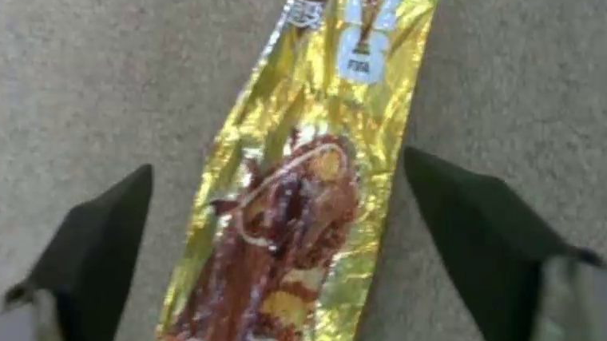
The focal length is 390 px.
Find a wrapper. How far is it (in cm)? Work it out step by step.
Location: (271, 279)
Edge pixels: (210, 155), (388, 200)
Size in pixels = √((388 - 210)² + (200 - 155)²) = 184 px
Real size ≈ 7.0 cm
Distance from the camera = focal length · real size / size in pixels = 390 · 7.0 / 184 = 14.8 cm
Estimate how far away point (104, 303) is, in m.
0.095
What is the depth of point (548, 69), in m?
0.150
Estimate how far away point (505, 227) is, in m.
0.094
